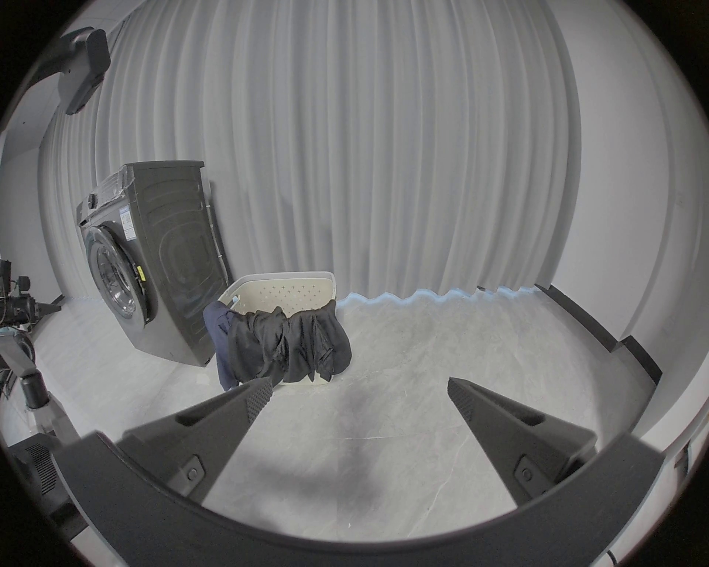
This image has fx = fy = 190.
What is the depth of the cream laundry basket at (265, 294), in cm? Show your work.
Physical span: about 41.5 cm
Edges: (220, 296), (336, 293)
Apparent span = sqrt((336 - 220)^2 + (296 - 293)^2) = 116 px
Distance from the camera = focal length * physical span / apparent span = 190 * 41.5 / 116 = 68.0 cm
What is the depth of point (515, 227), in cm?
91.9
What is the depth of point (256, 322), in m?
0.48
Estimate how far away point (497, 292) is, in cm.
121.0
